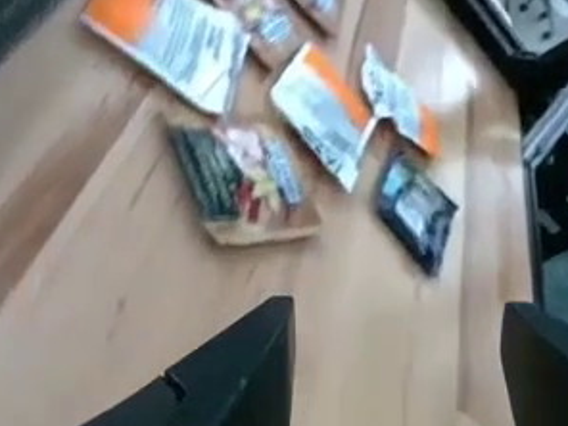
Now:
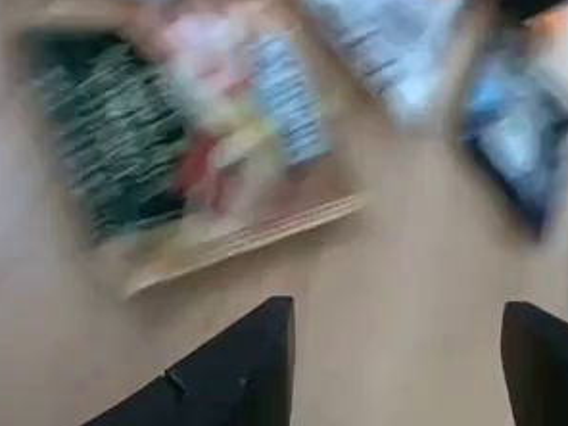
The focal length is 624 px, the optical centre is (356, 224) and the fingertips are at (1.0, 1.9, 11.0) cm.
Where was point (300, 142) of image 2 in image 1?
[289, 194]
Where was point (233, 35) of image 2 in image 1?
[256, 139]
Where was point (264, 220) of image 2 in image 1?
[274, 228]
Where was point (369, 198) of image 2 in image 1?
[325, 230]
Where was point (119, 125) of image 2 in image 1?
[211, 172]
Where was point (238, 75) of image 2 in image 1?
[258, 158]
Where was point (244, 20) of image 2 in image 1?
[260, 132]
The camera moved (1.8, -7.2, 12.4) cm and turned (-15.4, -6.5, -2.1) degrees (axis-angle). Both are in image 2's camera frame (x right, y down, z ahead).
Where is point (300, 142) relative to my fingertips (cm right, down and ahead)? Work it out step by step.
In image 1: (289, 194)
Lens distortion: small
Corrected for the turn = (289, 194) rotated by (15.4, 6.5, 2.1) degrees = (363, 19)
Disparity in y = 19 - 142 = -123 px
Pixels from centre = 19 - 224 = -205 px
Depth = (focal length · move down - pixels from centre · move ahead) / disparity = (624 · (-7.2) - (-205) · 12.4) / (-123) = (-4492.8 - (-2542)) / (-123) = -1950.8 / (-123) = 15.9 cm
Right of the camera = (x - centre x) · depth / focal length = (300 - 356) · 15.9 / 624 = -1.4 cm
Down from the camera = (y - centre y) · depth / focal length = (142 - 224) · 15.9 / 624 = -2.1 cm
From the fingertips = (right, down, depth) - fingertips = (-1.4, -2.1, 15.9) - (1.0, 1.9, 11.0) = (-2.4, -4.0, 4.9) cm
Between the fingers? no
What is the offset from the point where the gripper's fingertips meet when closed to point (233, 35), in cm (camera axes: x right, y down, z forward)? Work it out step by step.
In image 1: (256, 139)
Lens distortion: small
Corrected for the turn = (256, 139) rotated by (15.4, 6.5, 2.1) degrees = (330, -43)
Disparity in x = 330 - 233 = 97 px
Pixels from centre = 330 - 356 = -26 px
Depth = (focal length · move right - pixels from centre · move ahead) / disparity = (624 · 1.8 - (-26) · 12.4) / 97 = (1123.2 - (-322.4)) / 97 = 1445.6 / 97 = 14.9 cm
Right of the camera = (x - centre x) · depth / focal length = (233 - 356) · 14.9 / 624 = -2.9 cm
Down from the camera = (y - centre y) · depth / focal length = (35 - 224) · 14.9 / 624 = -4.5 cm
From the fingertips = (right, down, depth) - fingertips = (-2.9, -4.5, 14.9) - (1.0, 1.9, 11.0) = (-3.9, -6.4, 3.9) cm
Between the fingers? no
